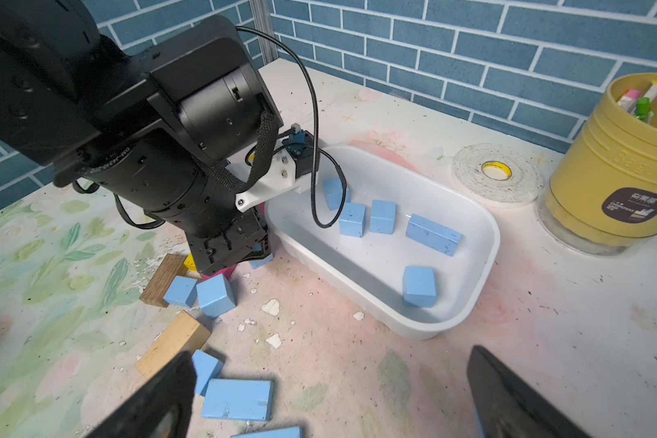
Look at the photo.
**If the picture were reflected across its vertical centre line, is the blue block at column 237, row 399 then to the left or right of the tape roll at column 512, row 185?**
right

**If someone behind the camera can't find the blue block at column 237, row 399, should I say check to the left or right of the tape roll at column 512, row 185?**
left

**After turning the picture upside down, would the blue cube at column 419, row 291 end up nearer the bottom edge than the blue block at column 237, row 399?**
yes

